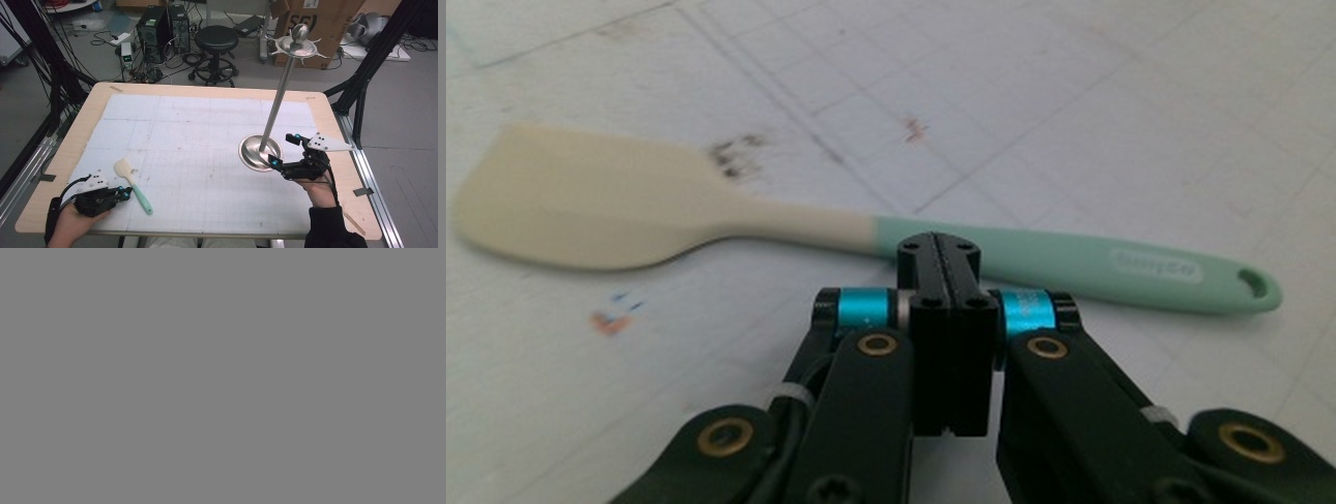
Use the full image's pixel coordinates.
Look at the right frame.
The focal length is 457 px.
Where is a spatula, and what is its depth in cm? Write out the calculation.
Pixel: (1078, 265)
Endpoints: (465, 181), (1274, 309)
Size in pixels = √((1274 - 465)² + (309 - 181)²) = 819 px
Physical size ≈ 21.5 cm
Distance from the camera = focal length · physical size / size in pixels = 457 · 21.5 / 819 = 12.0 cm
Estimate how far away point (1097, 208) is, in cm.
13.6
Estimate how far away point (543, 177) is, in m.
0.12
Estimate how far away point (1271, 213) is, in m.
0.14
